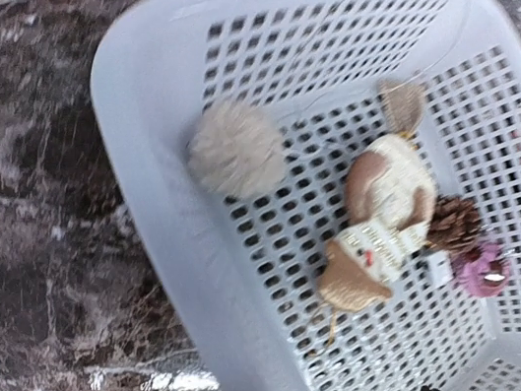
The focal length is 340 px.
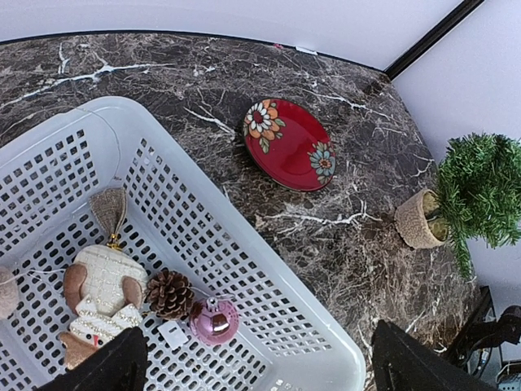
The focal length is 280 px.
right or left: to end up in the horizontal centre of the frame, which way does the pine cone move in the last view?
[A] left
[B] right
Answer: B
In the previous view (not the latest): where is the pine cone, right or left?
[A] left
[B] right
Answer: B
